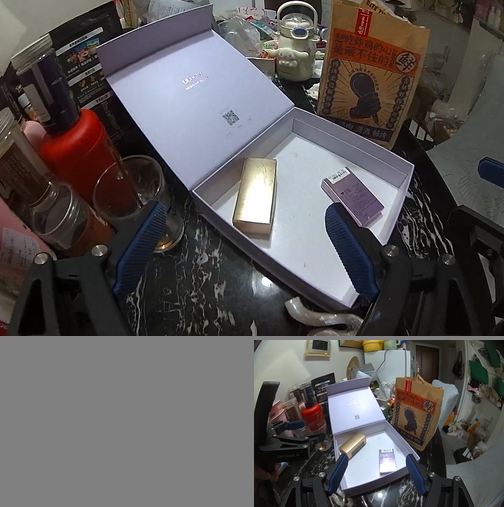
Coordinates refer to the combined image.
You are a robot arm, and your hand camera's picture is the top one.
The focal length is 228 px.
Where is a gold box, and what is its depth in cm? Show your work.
Location: (255, 196)
Edges: (238, 194), (274, 199)
Size in pixels = √((274 − 238)² + (199 − 194)²) = 36 px
Real size ≈ 4.5 cm
Distance = focal length × real size / size in pixels = 228 × 4.5 / 36 = 28.5 cm
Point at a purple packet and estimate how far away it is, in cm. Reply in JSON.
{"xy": [352, 199], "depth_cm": 27.7}
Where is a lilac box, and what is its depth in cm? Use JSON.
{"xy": [385, 205], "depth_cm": 27.8}
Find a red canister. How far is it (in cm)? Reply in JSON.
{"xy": [74, 149], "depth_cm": 21.3}
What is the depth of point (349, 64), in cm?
29.1
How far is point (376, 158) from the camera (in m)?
0.303
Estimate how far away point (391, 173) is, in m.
0.294
